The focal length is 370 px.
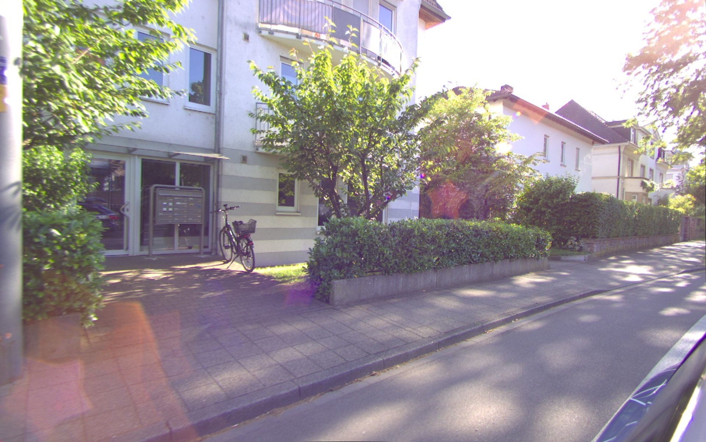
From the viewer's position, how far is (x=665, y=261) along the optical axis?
42.0 feet

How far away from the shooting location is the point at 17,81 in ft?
10.7

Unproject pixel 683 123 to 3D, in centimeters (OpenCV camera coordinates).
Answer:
(2322, -620, 2531)

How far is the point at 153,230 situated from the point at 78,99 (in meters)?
4.92

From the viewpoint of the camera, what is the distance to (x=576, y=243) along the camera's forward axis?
13435 millimetres

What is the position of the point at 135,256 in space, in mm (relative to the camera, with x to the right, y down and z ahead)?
(-4435, 797, 7592)

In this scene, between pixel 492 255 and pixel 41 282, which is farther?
pixel 492 255

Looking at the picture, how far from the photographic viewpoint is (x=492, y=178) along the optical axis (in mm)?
15968

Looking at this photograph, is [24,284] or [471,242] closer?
[24,284]

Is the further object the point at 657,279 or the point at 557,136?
the point at 557,136

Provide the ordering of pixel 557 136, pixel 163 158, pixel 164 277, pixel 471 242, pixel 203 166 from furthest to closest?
pixel 557 136, pixel 203 166, pixel 163 158, pixel 471 242, pixel 164 277

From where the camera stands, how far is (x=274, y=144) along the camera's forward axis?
25.8 feet

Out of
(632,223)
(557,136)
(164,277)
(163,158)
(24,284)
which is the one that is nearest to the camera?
(24,284)

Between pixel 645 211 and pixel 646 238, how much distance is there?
77.5 inches

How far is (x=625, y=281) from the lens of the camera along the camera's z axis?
8883 mm

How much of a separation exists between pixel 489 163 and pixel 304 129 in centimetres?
1296

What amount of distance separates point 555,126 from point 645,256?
1093 centimetres

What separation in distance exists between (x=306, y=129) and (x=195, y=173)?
19.2 feet

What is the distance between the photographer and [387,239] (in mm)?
5947

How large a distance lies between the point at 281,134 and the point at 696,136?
33931 mm

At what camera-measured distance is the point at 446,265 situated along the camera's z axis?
7081 millimetres

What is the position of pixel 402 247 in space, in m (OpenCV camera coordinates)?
(0.92, 0.51, 6.22)

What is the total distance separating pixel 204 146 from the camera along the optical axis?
342 inches
